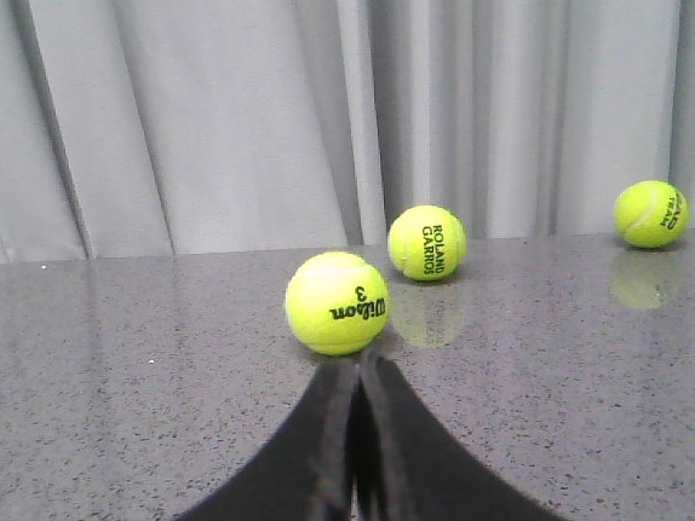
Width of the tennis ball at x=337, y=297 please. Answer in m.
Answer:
0.067 m
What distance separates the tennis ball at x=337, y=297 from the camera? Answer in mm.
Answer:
366 mm
